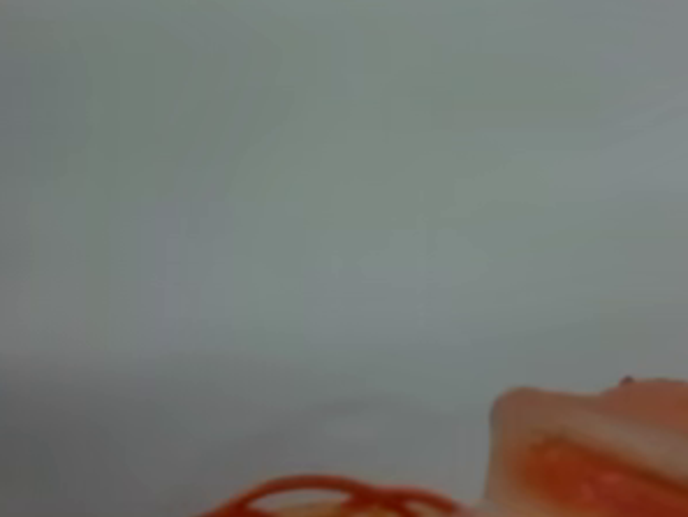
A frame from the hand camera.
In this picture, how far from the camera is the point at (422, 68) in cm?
43.7 cm
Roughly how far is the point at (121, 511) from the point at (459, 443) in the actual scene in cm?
8.6 cm
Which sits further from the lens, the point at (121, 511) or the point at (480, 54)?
The point at (480, 54)
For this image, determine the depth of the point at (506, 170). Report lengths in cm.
41.6 cm
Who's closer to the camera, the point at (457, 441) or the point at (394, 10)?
The point at (457, 441)
